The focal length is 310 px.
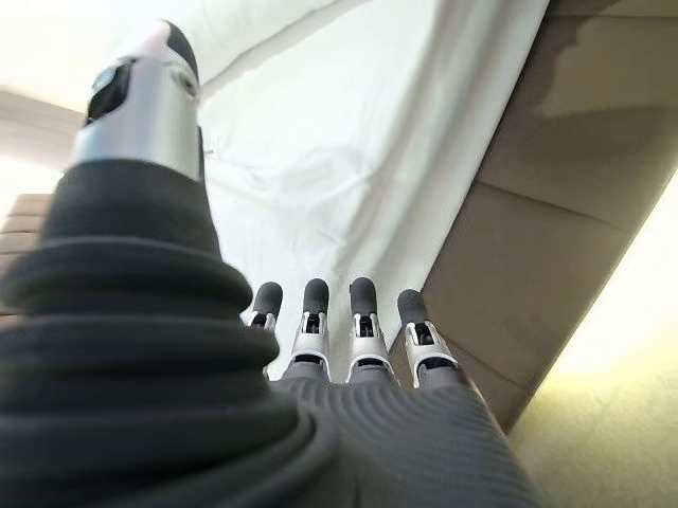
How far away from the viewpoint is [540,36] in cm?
38.3

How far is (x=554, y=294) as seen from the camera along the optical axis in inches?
15.45

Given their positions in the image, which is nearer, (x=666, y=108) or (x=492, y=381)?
(x=666, y=108)

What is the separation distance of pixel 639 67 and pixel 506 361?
373 mm

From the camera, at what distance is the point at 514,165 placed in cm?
41.5

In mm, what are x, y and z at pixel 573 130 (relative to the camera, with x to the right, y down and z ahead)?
(311, -152, 370)

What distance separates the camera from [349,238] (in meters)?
0.43

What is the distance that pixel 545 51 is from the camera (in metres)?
0.38

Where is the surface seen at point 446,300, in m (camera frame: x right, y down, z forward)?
(0.207, 0.064, 0.482)

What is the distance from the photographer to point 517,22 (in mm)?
365

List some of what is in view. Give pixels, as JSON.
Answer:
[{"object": "sheet", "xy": [350, 170]}]

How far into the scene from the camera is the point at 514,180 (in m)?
0.42

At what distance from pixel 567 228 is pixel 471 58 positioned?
23.2 centimetres

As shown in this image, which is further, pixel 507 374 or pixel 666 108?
pixel 507 374

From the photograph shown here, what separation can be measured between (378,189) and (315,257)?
133mm

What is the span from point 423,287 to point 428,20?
35.8 centimetres

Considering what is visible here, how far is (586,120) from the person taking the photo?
36.1 cm
